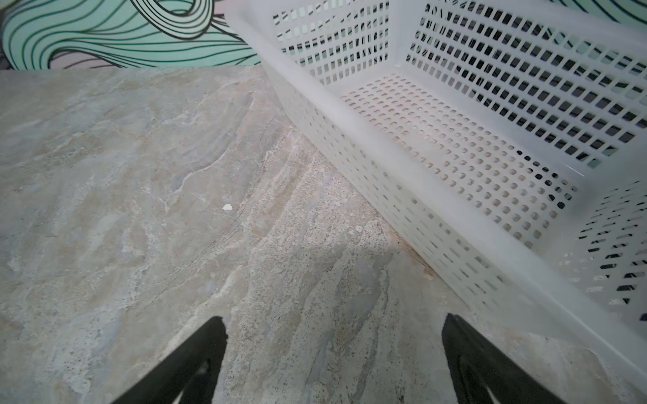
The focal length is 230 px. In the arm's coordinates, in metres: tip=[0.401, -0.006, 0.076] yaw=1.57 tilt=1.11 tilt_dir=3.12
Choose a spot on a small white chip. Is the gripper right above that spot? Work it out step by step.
Small white chip: pixel (227, 207)
Going straight down, the gripper lands at: (322, 349)
Offset right in the image ~ -0.090 m
Offset up in the image ~ 0.103 m
Image right, in the arm's axes = (cos(yaw), sin(yaw)) = (cos(1.57), sin(1.57)) = (0.001, 1.000)
Image up, in the arm's axes = (-sin(yaw), cos(yaw)) = (-1.000, 0.001)
Move = offset right * image right + offset up * image up = -0.090 * (0.001, 1.000) + 0.103 * (-1.000, 0.001) = (-0.103, -0.090) m
New position = tip + move = (0.401, -0.006) + (-0.103, -0.090) = (0.298, -0.096) m
Distance to move = sqrt((-0.103)**2 + (-0.090)**2) = 0.137 m
Lined up (within 0.02 m)? 0.137 >= 0.02, so no
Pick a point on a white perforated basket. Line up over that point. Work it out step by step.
White perforated basket: pixel (315, 95)
Going straight down, the gripper lands at: (322, 349)
Offset right in the image ~ -0.011 m
Offset up in the image ~ 0.117 m
Image right, in the arm's axes = (cos(yaw), sin(yaw)) = (cos(1.57), sin(1.57)) = (0.001, 1.000)
Image up, in the arm's axes = (-sin(yaw), cos(yaw)) = (-1.000, 0.001)
Move = offset right * image right + offset up * image up = -0.011 * (0.001, 1.000) + 0.117 * (-1.000, 0.001) = (-0.117, -0.011) m
New position = tip + move = (0.401, -0.006) + (-0.117, -0.011) = (0.284, -0.017) m
Distance to move = sqrt((-0.117)**2 + (-0.011)**2) = 0.118 m
Lined up to begin with (within 0.02 m)? 0.118 >= 0.02, so no
